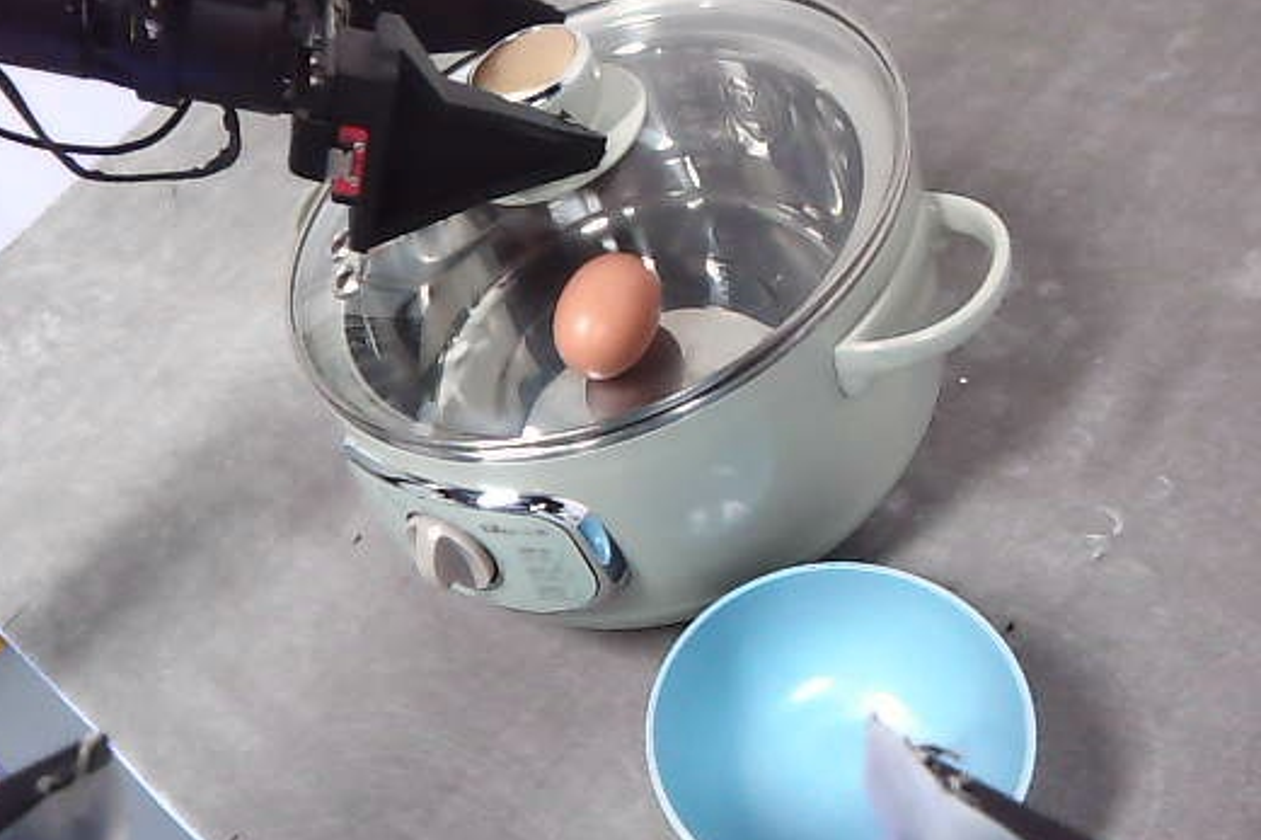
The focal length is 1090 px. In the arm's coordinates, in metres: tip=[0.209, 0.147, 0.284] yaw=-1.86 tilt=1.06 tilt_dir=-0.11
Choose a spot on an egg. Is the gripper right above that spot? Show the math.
Egg: pixel (608, 303)
Going straight down, the gripper lands: below the picture
Gap right in the picture ≈ -0.011 m
Gap up in the picture ≈ 0.296 m
Picture right, in the arm's axes = (cos(yaw), sin(yaw)) = (cos(-1.86), sin(-1.86)) = (-0.285, -0.958)
Picture up, in the arm's axes = (-sin(yaw), cos(yaw)) = (0.958, -0.285)
Move = gap right × picture right + gap up × picture up = -0.011 × (-0.285, -0.958) + 0.296 × (0.958, -0.285) = (0.287, -0.074) m
New position = tip + move = (0.209, 0.147) + (0.287, -0.074) = (0.496, 0.073) m
Length of the move = √(0.287² + (-0.074)²) = 0.296 m
Lined up (within 0.02 m)? 0.296 ≥ 0.02, so no
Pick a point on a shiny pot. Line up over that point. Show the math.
Shiny pot: pixel (543, 490)
Going straight down, the gripper lands: below the picture
Gap right in the picture ≈ -0.035 m
Gap up in the picture ≈ 0.181 m
Picture right, in the arm's axes = (cos(yaw), sin(yaw)) = (cos(-1.86), sin(-1.86)) = (-0.285, -0.958)
Picture up, in the arm's axes = (-sin(yaw), cos(yaw)) = (0.958, -0.285)
Move = gap right × picture right + gap up × picture up = -0.035 × (-0.285, -0.958) + 0.181 × (0.958, -0.285) = (0.183, -0.018) m
New position = tip + move = (0.209, 0.147) + (0.183, -0.018) = (0.392, 0.129) m
Length of the move = √(0.183² + (-0.018)²) = 0.184 m
Lined up before the move (within 0.02 m)? 0.184 ≥ 0.02, so no
